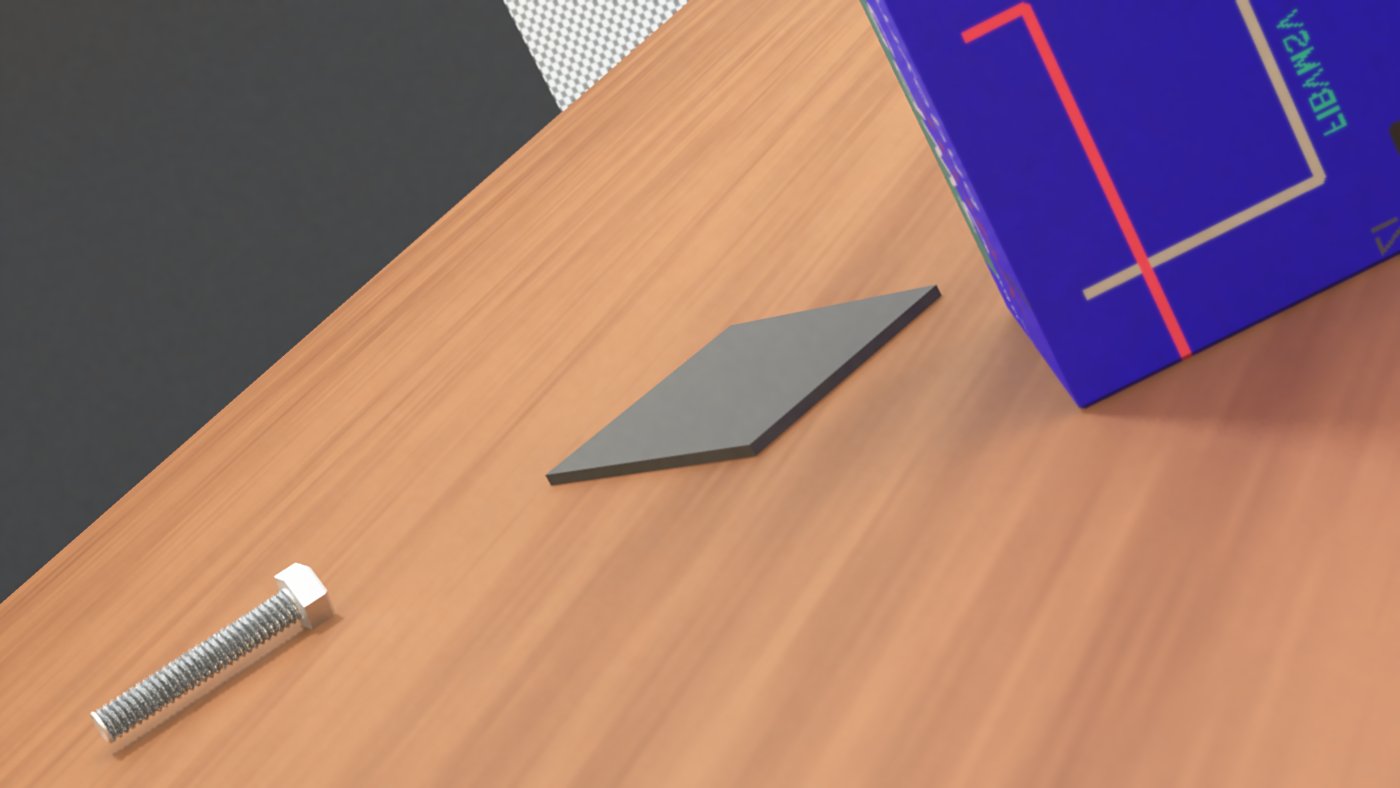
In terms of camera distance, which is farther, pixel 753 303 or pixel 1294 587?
pixel 753 303

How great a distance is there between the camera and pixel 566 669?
1.202 feet

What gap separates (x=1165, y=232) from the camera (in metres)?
0.356

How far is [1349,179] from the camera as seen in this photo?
0.356m

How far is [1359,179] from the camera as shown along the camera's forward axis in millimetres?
356

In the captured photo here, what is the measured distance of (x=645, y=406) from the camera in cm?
45.7

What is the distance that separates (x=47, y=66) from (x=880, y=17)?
61.4cm

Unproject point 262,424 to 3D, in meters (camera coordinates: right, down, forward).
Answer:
(-0.095, 0.007, 0.597)

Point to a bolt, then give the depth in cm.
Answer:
(219,651), 43.2 cm

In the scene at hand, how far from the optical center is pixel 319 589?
1.431 feet

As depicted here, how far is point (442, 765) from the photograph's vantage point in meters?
0.356

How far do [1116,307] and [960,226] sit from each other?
0.387 feet

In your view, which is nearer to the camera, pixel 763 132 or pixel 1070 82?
pixel 1070 82

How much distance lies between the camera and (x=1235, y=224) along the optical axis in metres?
0.357

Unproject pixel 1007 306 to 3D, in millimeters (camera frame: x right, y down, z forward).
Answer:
(46, -13, 415)

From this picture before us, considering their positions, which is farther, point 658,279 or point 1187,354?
point 658,279

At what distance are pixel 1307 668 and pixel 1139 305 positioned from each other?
0.324ft

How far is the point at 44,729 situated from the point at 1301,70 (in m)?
0.236
